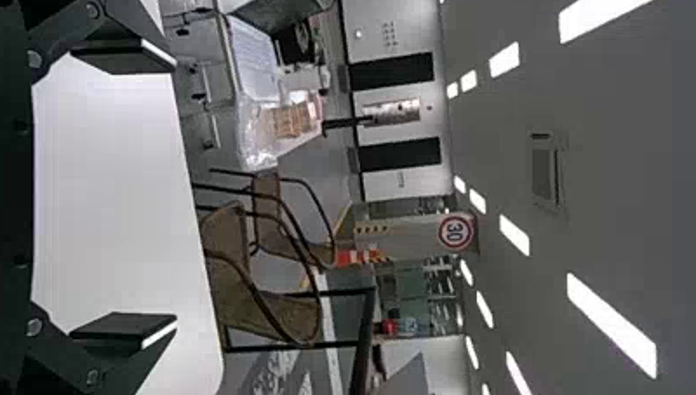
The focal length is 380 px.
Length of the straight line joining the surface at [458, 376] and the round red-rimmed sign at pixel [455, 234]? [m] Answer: Somewhere around 7.83 m.
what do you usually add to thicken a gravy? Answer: Flour or cornstarch
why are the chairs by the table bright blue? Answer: They aren't blue, the chairs are brown with dark frames.
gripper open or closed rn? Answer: Open
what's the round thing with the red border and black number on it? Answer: It's a speed limit sign.
